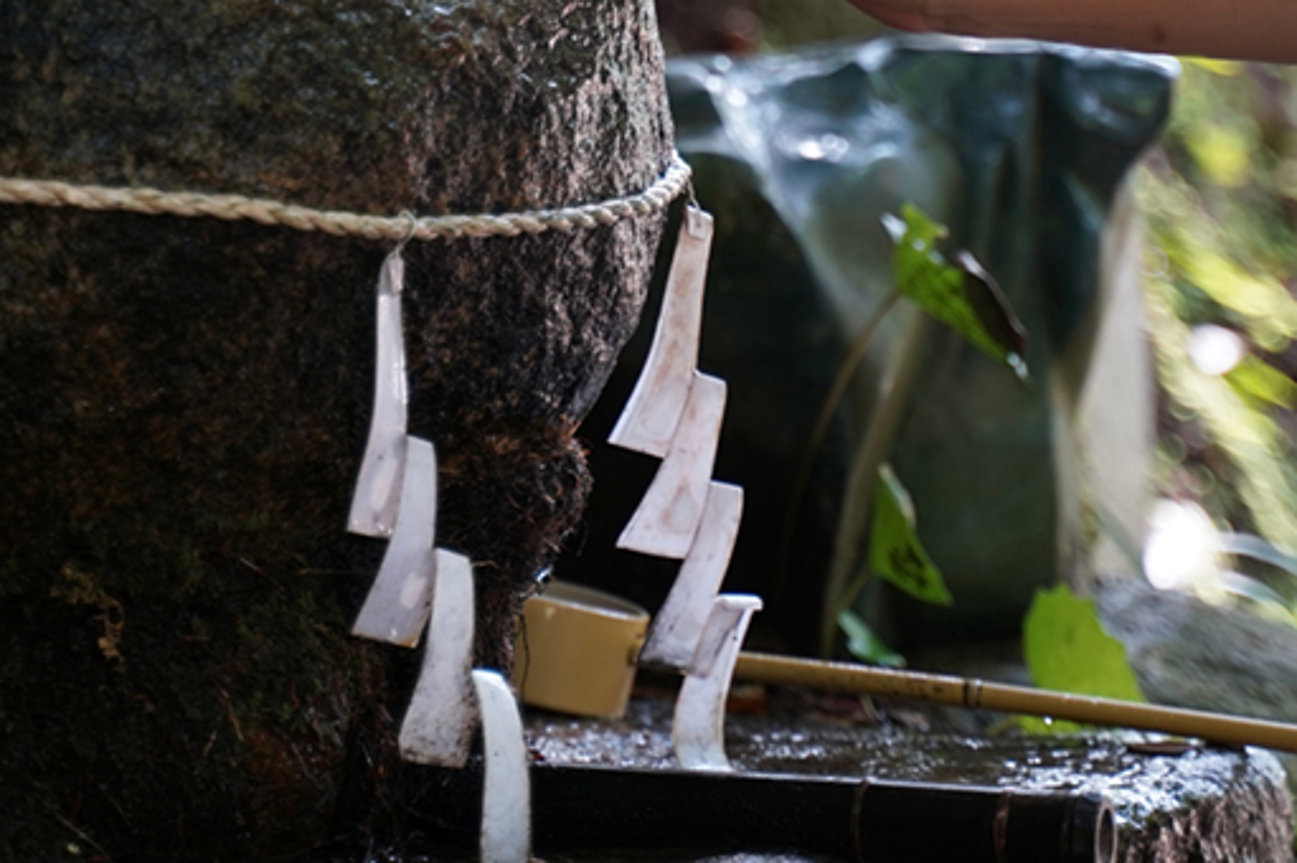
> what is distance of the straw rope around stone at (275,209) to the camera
0.994 m
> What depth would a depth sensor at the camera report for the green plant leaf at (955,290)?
1.448 m
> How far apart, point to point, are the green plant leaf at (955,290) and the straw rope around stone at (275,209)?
0.577 m
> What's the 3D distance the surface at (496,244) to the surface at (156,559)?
0.187 m
